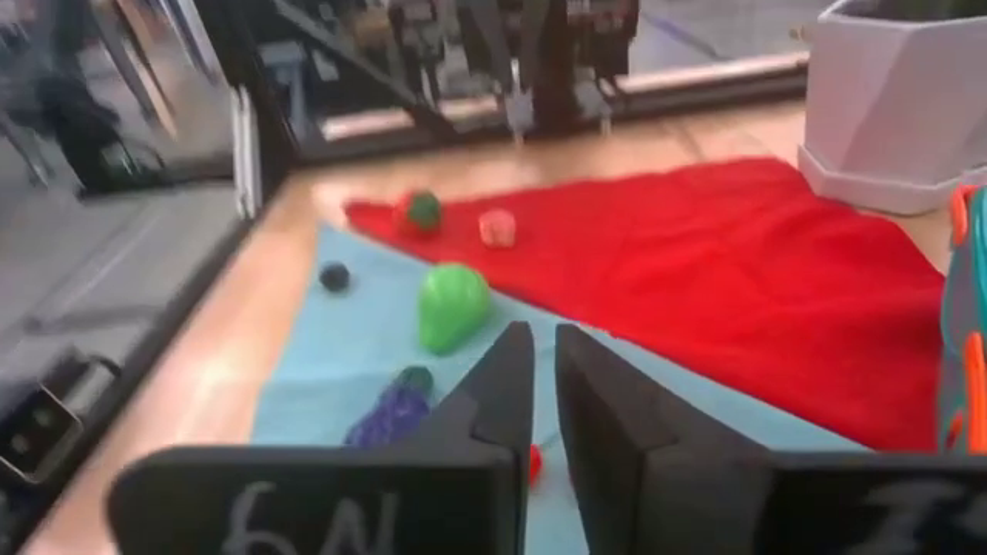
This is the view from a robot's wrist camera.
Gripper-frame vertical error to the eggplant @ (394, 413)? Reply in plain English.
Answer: Looking through the wrist camera, the vertical separation between the gripper's forward line and the eggplant @ (394, 413) is 10.5 cm down.
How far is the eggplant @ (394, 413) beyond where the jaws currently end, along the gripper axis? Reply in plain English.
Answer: Projected onto the approach axis, the distance from the fingertips to the eggplant @ (394, 413) comes to 12.5 cm.
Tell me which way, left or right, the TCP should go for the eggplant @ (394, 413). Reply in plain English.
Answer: From the hand's current position, the eggplant @ (394, 413) is to the left.
